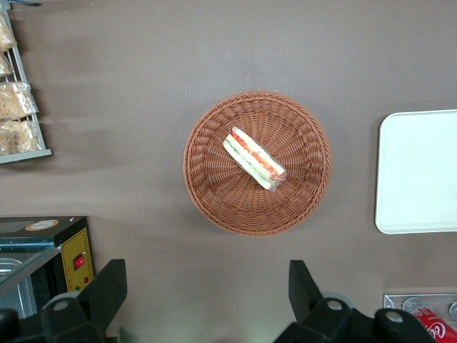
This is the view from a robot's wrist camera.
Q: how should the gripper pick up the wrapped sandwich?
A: grip gently across its narrow width, don't squash it
Q: how much sideways and how much vertical for the gripper to target the spot located at (254, 158)
(Unit: cm) No need to be exact.
A: 6 right, 3 up
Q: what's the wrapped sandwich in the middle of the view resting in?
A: a round wicker basket
Q: The gripper tips — how far from the reddish-brown round wicker basket located at (207, 193), in cm? No need to be exact. Digits only.
A: 44
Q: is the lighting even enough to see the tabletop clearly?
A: Yes, the light is soft and fairly even, so the grey tabletop shows clearly.
Q: How far ahead of your fingertips is the spot located at (254, 158), counting only the way the gripper faces, in cm? No need to be exact. Digits only.
A: 35
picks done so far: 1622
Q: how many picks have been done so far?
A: 1622 picks have been done so far.
